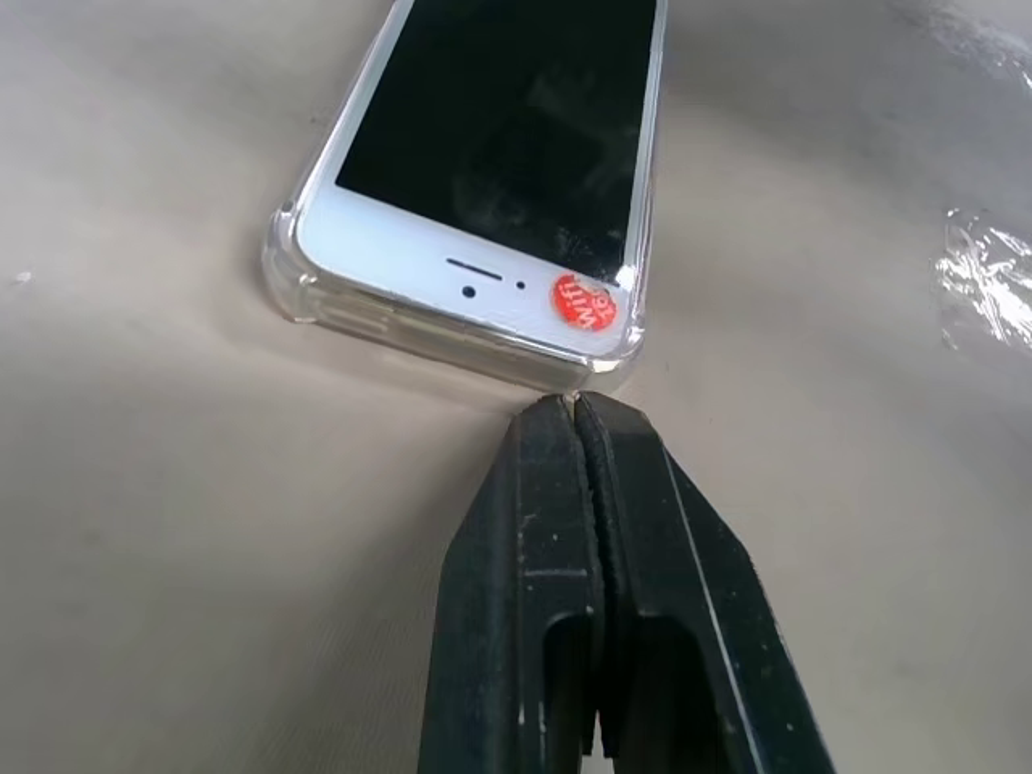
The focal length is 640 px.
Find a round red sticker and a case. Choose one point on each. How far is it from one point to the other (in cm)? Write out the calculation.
Round red sticker: at (586, 305), depth ≈ 10.5 cm
Case: at (310, 294), depth ≈ 9.5 cm
Offset across the image ≈ 4.2 cm
Depth offset = 10.5 - 9.5 = 1.0 cm
Total distance = √(offset across the image² + depth offset²) = √(4.2² + 1.0²) = 4.3 cm
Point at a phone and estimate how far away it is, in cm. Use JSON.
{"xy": [468, 218], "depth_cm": 10.5}
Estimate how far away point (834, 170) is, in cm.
15.8
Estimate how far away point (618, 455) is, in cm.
9.1
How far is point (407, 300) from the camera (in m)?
0.097
